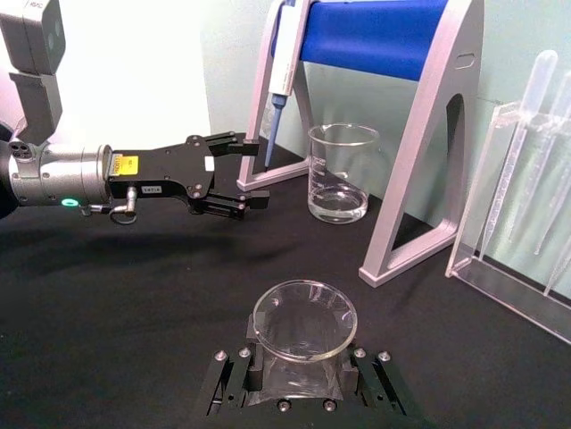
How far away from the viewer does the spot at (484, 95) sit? Its depth is about 14.8 in.
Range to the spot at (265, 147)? Roughly 29.1 in from the viewpoint.
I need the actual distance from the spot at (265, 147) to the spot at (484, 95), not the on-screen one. They're about 17.5 in apart.
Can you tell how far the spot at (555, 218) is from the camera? 13.7 in, roughly.
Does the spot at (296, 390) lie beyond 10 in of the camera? No
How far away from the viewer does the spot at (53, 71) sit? That's 9.3 in.
